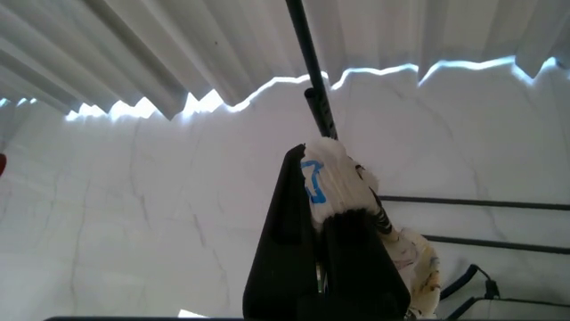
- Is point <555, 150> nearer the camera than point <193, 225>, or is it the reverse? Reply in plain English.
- When point <555, 150> and point <193, 225> are compared by distance to the camera, the closer is point <555, 150>.
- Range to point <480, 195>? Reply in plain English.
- The depth of point <480, 195> is 1.03 metres.
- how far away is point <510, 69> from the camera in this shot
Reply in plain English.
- From the viewpoint of this photo, point <510, 69> is 1.19 metres away.
